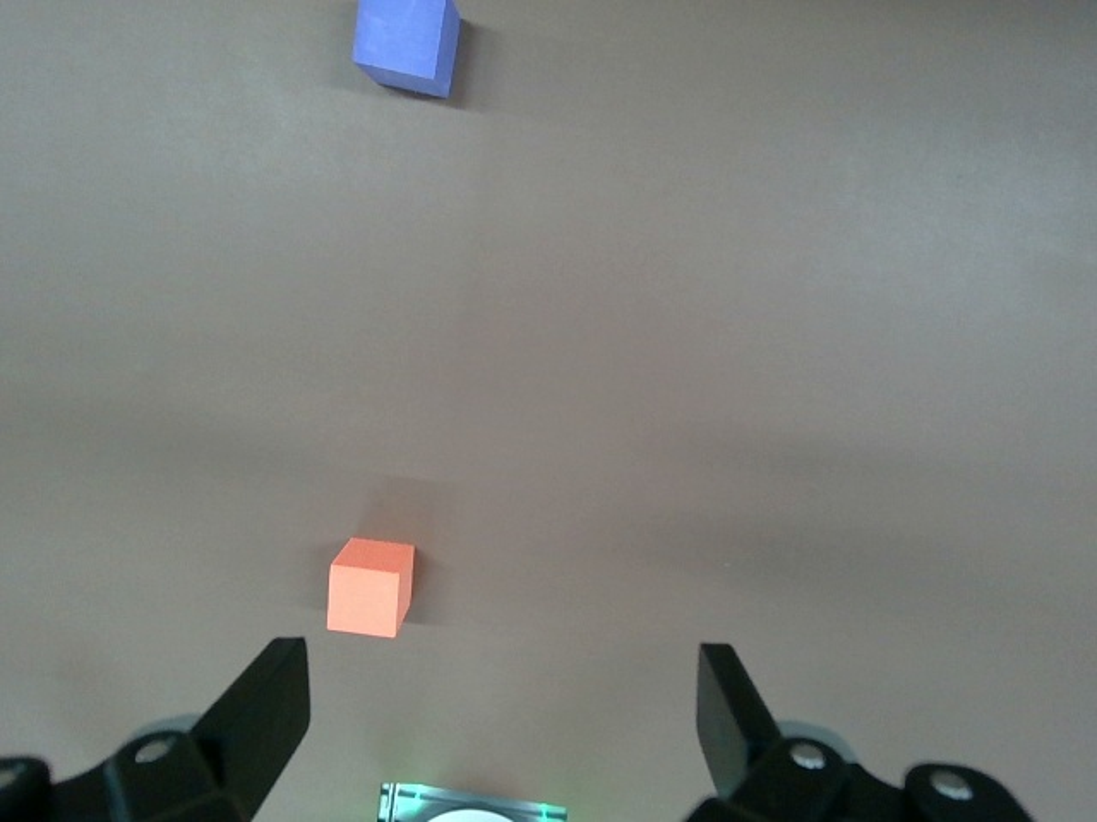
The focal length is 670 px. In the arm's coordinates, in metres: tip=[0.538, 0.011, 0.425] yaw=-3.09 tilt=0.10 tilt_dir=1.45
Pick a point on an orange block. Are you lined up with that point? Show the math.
Orange block: pixel (371, 572)
Where the gripper would land: (543, 376)
Gap right in the image ≈ -0.148 m
Gap up in the image ≈ -0.159 m
Image right, in the arm's axes = (cos(yaw), sin(yaw)) = (cos(-3.09), sin(-3.09)) = (-0.999, -0.052)
Image up, in the arm's axes = (-sin(yaw), cos(yaw)) = (0.052, -0.999)
Move = gap right * image right + gap up * image up = -0.148 * (-0.999, -0.052) + (-0.159) * (0.052, -0.999) = (0.140, 0.167) m
Goal = tip + move = (0.538, 0.011) + (0.140, 0.167) = (0.678, 0.178) m
Distance to move = sqrt(0.140^2 + 0.167^2) = 0.218 m
Lined up (within 0.02 m)? 0.218 >= 0.02, so no
